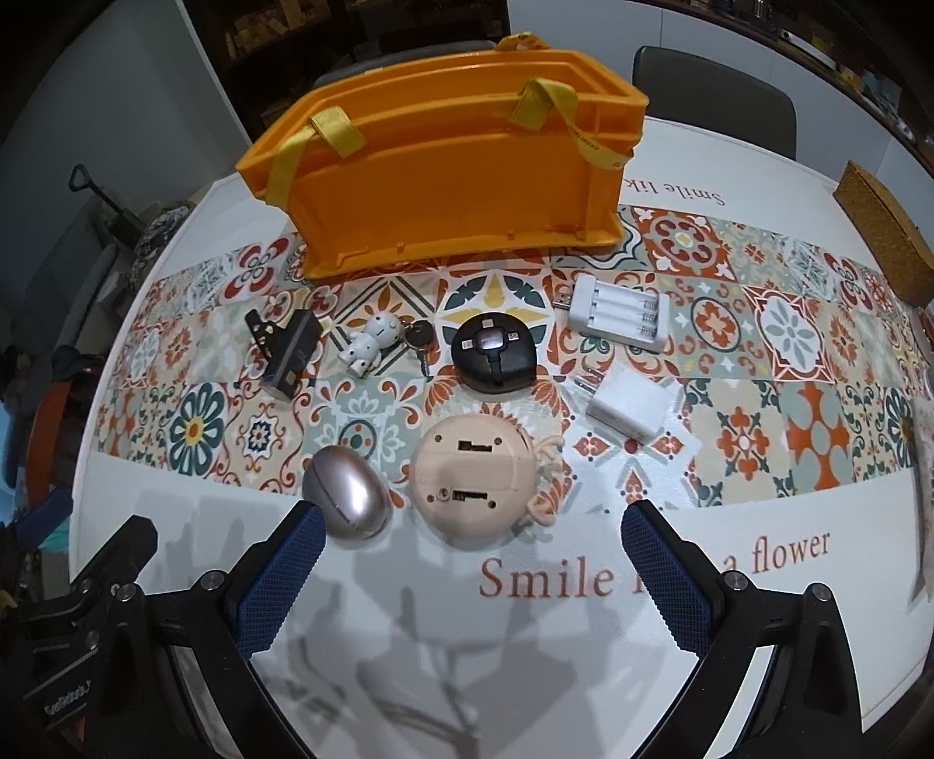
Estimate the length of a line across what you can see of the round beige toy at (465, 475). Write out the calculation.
Physical size: about 6.8 cm
Endpoints: (412, 469), (536, 483)
Size in the image = sqrt((536 - 412)^2 + (483 - 469)^2) = 125 px
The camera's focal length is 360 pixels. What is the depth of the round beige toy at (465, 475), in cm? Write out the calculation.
Distance = focal length * physical size / size in the image = 360 * 6.8 / 125 = 19.6 cm
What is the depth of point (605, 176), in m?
0.217
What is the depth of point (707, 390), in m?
0.221
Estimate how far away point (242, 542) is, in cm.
22.0
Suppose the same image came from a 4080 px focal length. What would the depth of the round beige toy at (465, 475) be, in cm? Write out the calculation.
Distance = focal length * physical size / size in the image = 4080 * 6.8 / 125 = 222.0 cm
